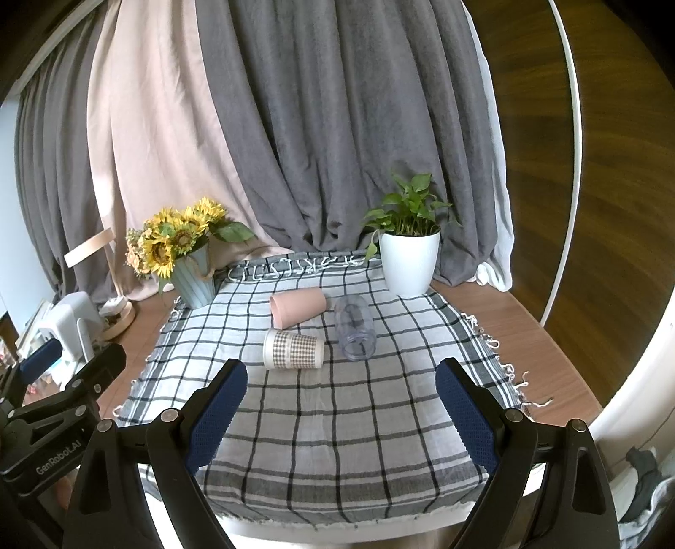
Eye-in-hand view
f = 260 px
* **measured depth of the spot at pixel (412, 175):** 22.2in.
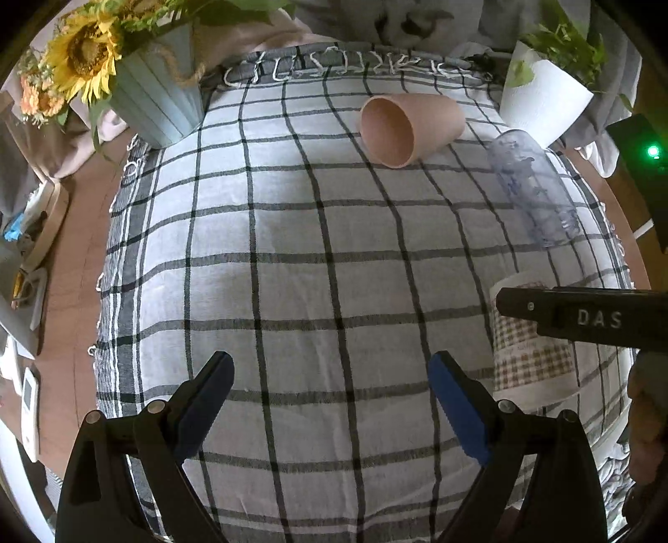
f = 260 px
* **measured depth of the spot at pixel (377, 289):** 7.5in.
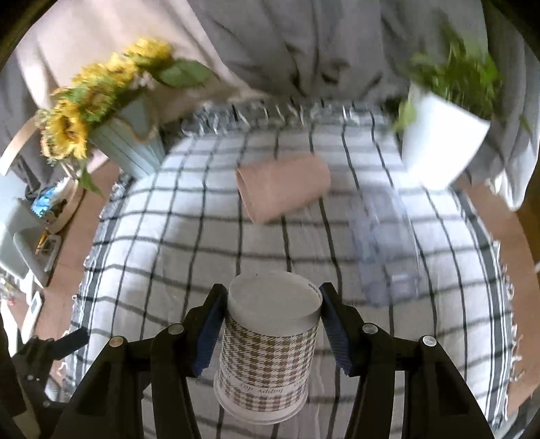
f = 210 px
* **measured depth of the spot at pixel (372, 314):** 7.5in.
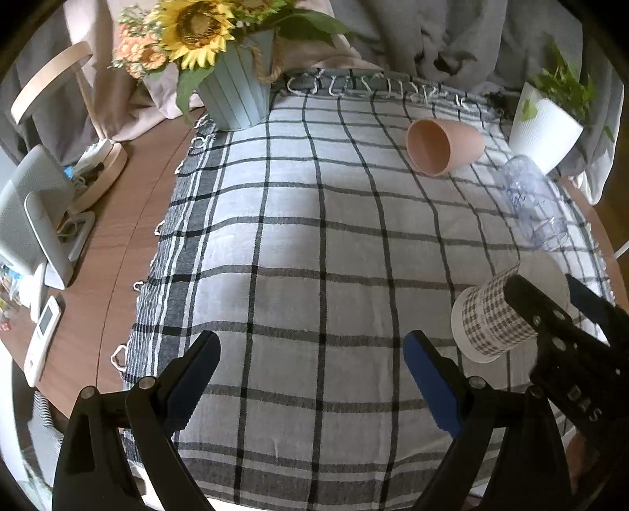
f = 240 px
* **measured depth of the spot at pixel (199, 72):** 7.0in.
